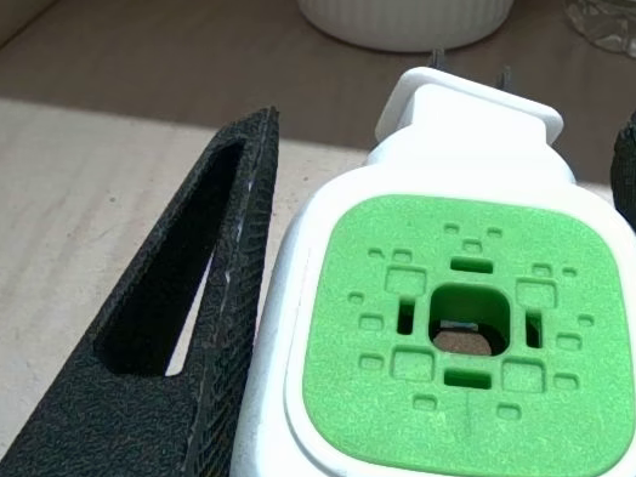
[INFO] pixel <495, 395> z-depth: 3 inches
[INFO] depth to pixel <345, 345>: 3 inches
[INFO] pixel <115, 227> depth estimate: 9 inches
[INFO] estimated 3D distance, pixel <340, 475> to pixel <60, 52>: 11 inches
[INFO] lens-to-pixel <282, 353> distance: 3 inches
[INFO] pixel <564, 323> depth estimate: 3 inches
